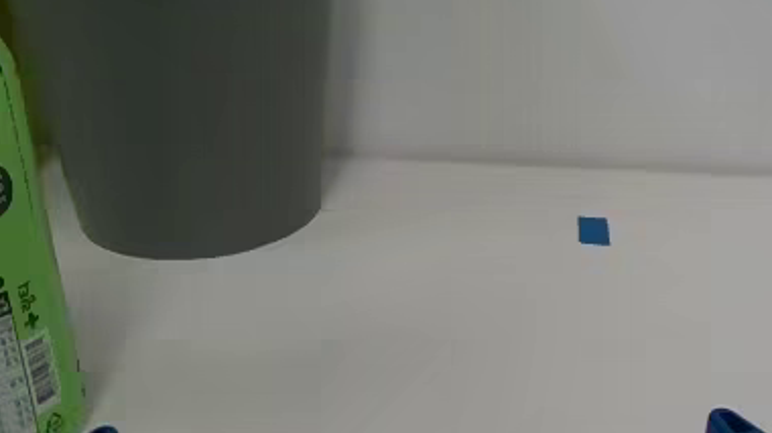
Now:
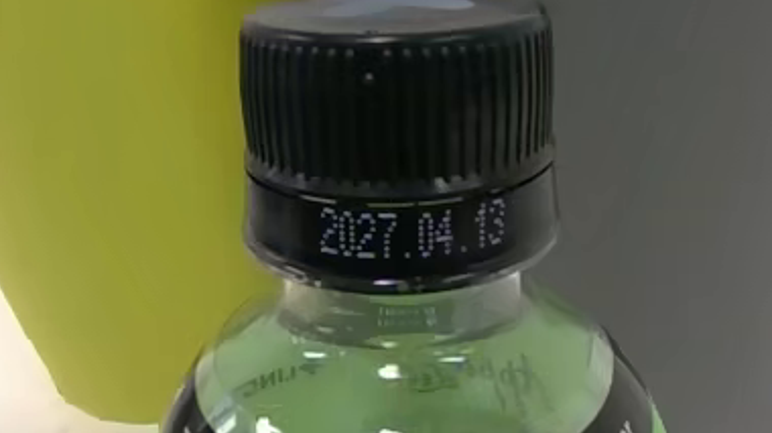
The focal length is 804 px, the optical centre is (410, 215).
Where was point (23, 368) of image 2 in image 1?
out of view
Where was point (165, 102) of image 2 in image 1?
out of view
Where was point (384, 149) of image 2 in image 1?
out of view
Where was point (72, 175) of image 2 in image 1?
out of view
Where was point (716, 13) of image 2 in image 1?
out of view
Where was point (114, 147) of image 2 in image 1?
out of view
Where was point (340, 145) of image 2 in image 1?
out of view
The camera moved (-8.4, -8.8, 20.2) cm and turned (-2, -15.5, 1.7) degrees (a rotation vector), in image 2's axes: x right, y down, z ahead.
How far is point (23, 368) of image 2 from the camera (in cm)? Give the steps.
Same point in image 1: out of view, so can't triangulate
Estimated depth ~ 40.4 cm
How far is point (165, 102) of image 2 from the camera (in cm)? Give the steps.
Same point in image 1: out of view, so can't triangulate
Estimated depth ~ 27.9 cm
